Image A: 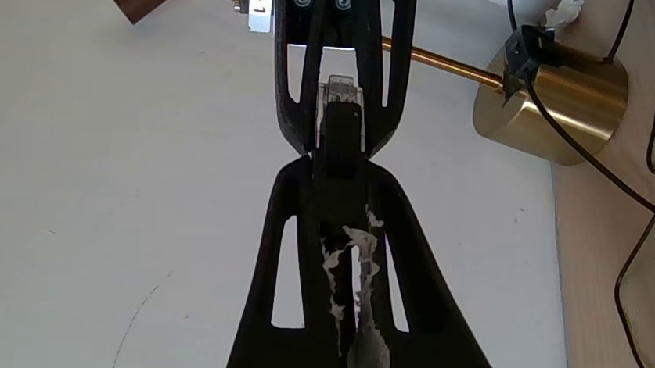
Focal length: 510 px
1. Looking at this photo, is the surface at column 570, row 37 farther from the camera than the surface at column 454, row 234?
yes
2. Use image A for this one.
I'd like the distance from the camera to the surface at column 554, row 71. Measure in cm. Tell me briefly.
Depth: 53.6 cm.
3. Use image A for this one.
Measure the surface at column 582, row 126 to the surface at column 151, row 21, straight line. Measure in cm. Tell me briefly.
Around 46.9 cm.
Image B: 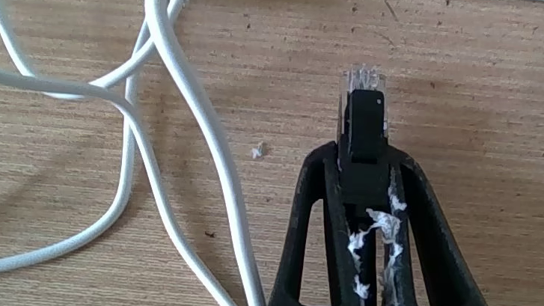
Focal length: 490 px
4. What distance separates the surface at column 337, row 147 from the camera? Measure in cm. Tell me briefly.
Depth: 11.4 cm.
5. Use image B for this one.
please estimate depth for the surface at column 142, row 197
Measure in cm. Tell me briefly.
Roughly 13.0 cm from the viewpoint.
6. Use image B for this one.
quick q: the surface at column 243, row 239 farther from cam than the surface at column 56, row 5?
no
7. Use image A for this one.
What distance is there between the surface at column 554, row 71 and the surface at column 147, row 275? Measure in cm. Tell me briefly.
About 44.2 cm apart.
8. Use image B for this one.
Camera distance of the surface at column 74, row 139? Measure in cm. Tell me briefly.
13.7 cm, roughly.
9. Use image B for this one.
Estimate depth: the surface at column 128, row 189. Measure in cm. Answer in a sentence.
It's about 13.0 cm away.
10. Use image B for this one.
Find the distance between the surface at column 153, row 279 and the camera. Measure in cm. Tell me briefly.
12.2 cm from the camera.
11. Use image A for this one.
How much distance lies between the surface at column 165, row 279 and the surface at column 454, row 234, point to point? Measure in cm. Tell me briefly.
About 29.0 cm.
